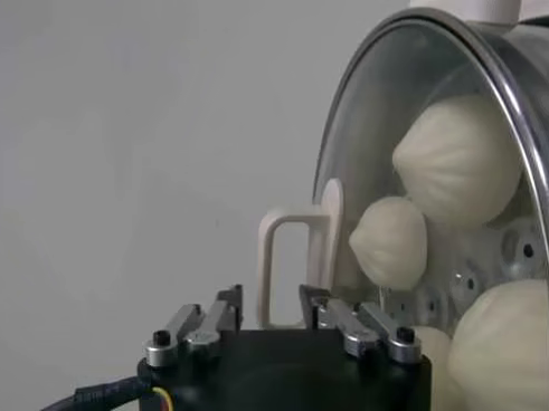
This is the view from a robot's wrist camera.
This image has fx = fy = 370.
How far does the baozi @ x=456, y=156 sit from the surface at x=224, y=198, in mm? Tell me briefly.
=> The segment joining the surface at x=224, y=198 and the baozi @ x=456, y=156 has a length of 393 millimeters.
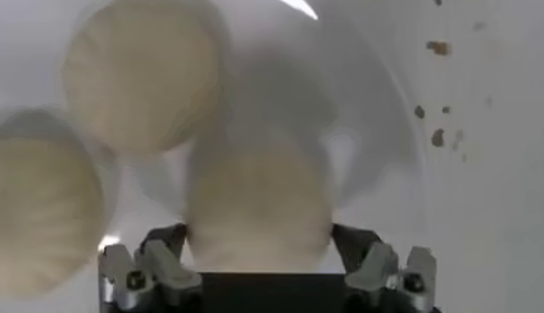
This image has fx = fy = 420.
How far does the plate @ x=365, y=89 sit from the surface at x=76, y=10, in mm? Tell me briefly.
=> The segment joining the surface at x=76, y=10 and the plate @ x=365, y=89 has a length of 169 millimeters.
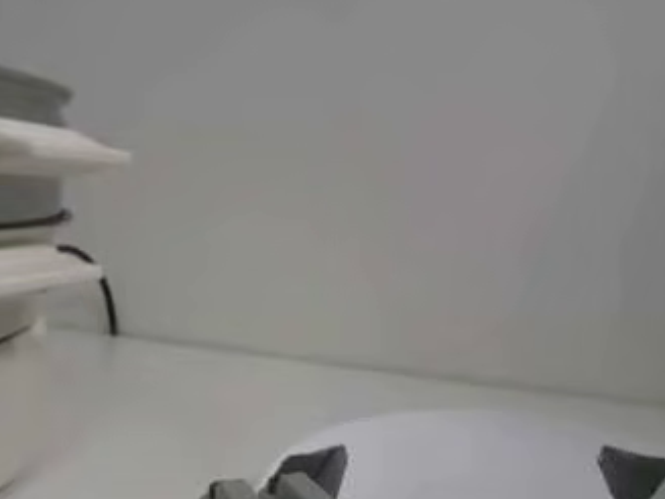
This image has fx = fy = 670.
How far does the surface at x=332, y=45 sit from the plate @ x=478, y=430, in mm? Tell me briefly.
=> The segment joining the plate @ x=478, y=430 and the surface at x=332, y=45 has a length of 391 millimeters.
